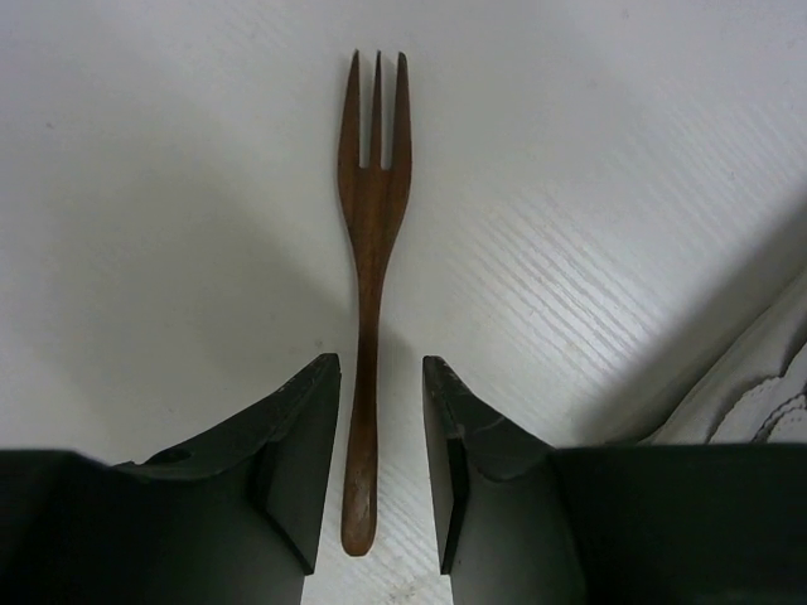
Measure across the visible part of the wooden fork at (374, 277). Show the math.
Real size ≈ 14.9 cm
Endpoints: (374, 86), (374, 540)
Size in the image = 540 - 86 = 454 px
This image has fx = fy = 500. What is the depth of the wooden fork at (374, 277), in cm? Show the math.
Depth = focal length × real size / size in the image = 500 × 14.9 / 454 = 16.4 cm
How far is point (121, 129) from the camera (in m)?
0.155
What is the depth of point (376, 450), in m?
0.166
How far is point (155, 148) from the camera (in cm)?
15.6
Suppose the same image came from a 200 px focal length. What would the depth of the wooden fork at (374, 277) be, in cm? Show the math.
Depth = focal length × real size / size in the image = 200 × 14.9 / 454 = 6.6 cm
